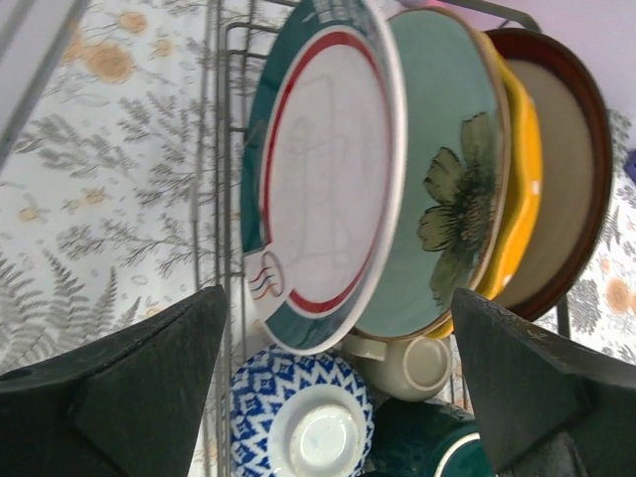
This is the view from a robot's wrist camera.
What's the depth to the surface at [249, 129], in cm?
Approx. 32.9 cm.
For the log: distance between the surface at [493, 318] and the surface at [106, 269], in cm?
Approx. 28.0 cm.
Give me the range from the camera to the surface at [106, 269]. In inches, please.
Approx. 12.2 in.
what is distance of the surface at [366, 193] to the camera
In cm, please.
Approx. 19.3 cm.
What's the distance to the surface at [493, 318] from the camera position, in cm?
Approx. 10.7 cm.
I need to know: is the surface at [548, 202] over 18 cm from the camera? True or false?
True.
